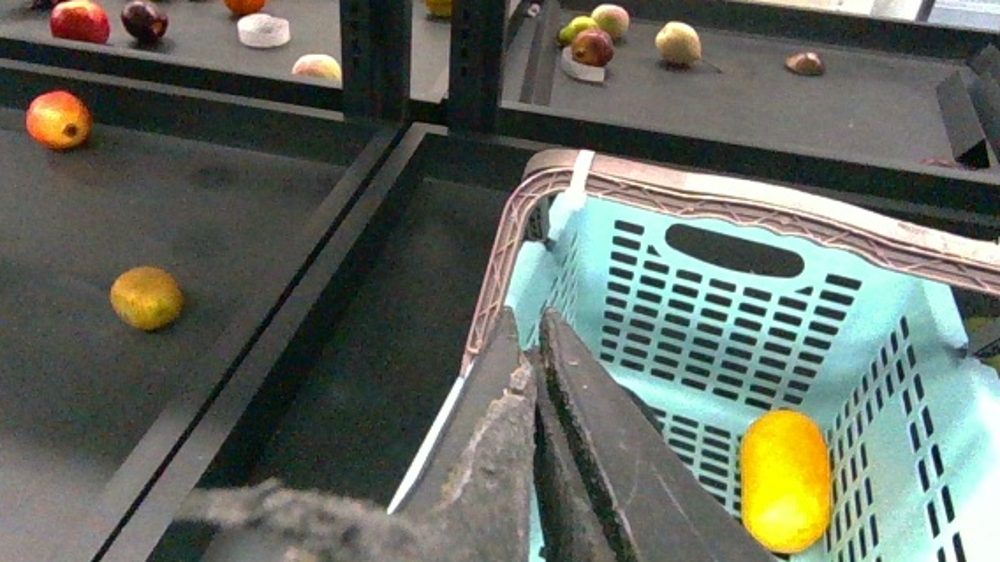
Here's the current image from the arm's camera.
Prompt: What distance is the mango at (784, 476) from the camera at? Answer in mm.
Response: 509 mm

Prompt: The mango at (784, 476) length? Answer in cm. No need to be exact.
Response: 11 cm

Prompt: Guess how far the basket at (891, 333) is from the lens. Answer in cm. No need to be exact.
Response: 51 cm

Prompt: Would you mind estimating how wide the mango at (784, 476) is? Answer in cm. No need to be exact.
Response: 6 cm

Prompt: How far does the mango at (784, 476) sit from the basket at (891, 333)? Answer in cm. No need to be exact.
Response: 13 cm

